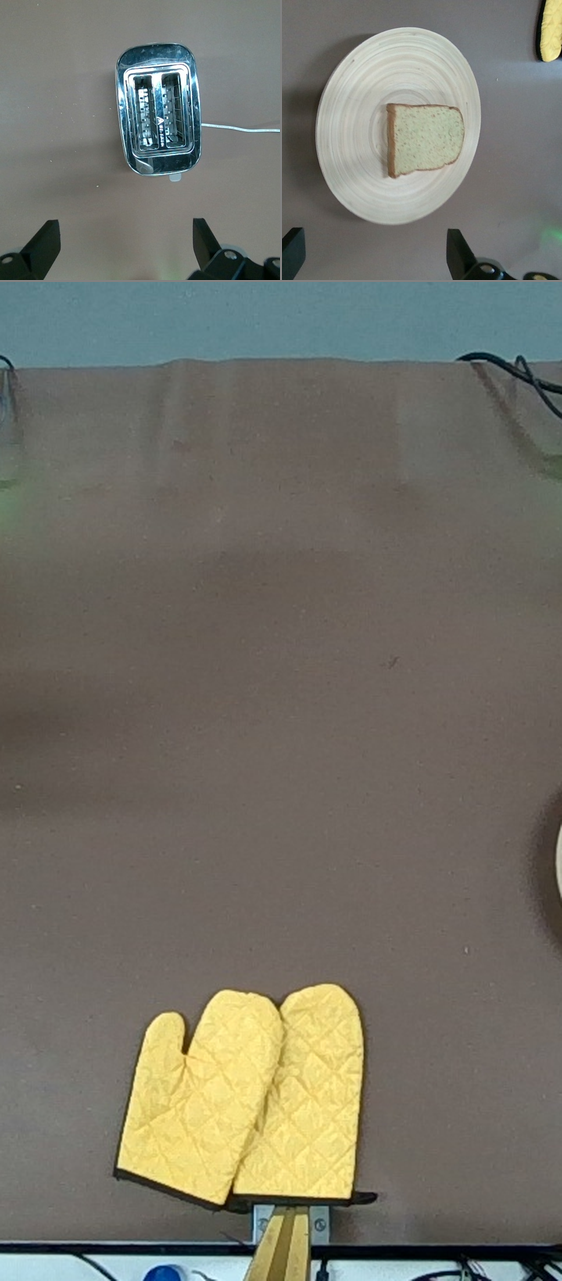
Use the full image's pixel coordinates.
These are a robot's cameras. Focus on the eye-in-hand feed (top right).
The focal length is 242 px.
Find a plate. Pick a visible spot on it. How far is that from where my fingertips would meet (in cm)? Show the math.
Where the fingertips would meet: pixel (375, 243), depth: about 16.4 cm
Plate: pixel (352, 143), depth: about 34.9 cm
Ahead = object depth - fingertip depth = 34.9 - 16.4 = 18.5 cm
Right of the fingertips: about -4.6 cm
Down from the fingertips: about -7.5 cm
Straight-line distance = sqrt(ahead^2 + right^2 + down^2) = sqrt(18.5^2 + (-4.6)^2 + (-7.5)^2) = 20.5 cm
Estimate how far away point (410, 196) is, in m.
0.42
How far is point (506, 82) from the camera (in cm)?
52.8
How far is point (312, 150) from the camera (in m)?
0.34
